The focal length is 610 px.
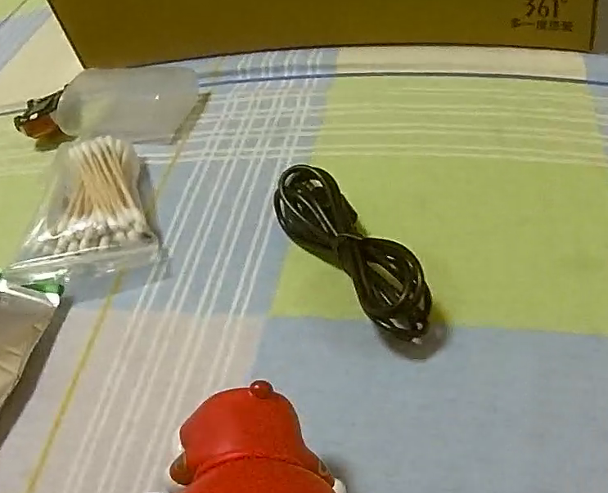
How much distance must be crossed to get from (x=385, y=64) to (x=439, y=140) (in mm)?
78

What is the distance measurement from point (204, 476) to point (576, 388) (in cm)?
13.9

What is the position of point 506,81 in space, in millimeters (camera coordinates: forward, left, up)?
(321, -112, 95)

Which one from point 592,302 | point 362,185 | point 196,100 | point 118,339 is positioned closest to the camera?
point 592,302

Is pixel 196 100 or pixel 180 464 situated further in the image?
pixel 196 100

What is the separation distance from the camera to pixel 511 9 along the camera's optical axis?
320mm

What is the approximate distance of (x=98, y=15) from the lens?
0.369m

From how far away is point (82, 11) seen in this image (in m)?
0.367

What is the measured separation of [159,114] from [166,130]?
11 mm

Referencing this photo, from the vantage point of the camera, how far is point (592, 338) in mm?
209

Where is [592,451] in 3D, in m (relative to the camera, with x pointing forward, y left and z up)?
(0.180, -0.098, -0.064)

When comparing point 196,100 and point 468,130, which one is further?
point 196,100

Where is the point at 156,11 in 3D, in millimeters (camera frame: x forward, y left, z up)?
(361, 89, 152)

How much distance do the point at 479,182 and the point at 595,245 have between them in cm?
6.1

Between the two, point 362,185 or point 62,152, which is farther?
point 62,152

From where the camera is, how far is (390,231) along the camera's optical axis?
26.1 centimetres

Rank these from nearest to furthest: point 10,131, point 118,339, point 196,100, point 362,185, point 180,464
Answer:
point 180,464 → point 118,339 → point 362,185 → point 196,100 → point 10,131

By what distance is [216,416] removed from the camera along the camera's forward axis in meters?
0.142

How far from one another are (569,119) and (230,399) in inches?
9.42

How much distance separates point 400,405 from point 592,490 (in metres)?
0.073

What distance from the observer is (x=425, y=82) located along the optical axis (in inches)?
13.01

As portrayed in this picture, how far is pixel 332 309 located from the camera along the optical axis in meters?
0.238

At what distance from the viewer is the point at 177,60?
0.394m
